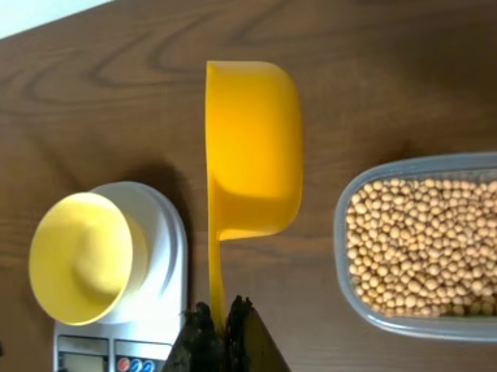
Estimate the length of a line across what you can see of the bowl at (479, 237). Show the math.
Actual size ~ 12.1 cm
Edges: (479, 154), (479, 341)
Size in the image = 341 - 154 = 187 px
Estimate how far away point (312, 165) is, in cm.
40.0
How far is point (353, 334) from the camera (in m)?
0.35
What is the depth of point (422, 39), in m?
0.38
